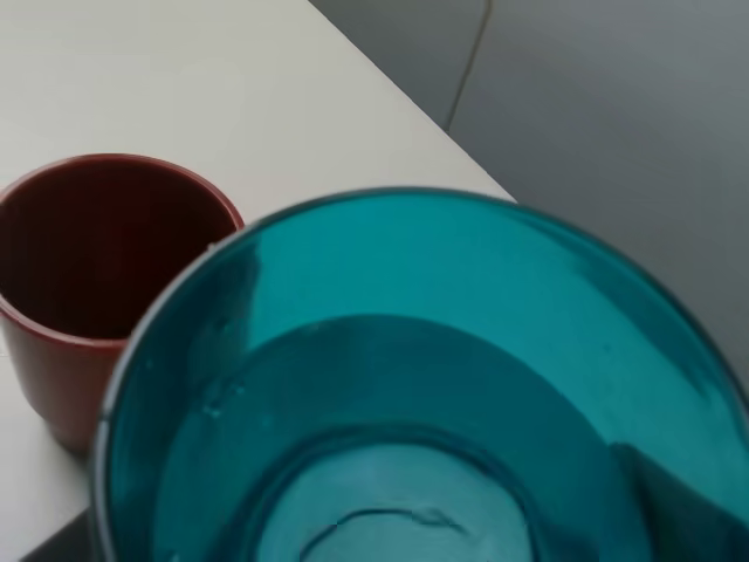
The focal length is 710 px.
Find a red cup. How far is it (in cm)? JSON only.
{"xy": [100, 228], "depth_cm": 27.4}
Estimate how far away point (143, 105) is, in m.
0.400
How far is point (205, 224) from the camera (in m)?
0.267
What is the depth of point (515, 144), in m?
0.526
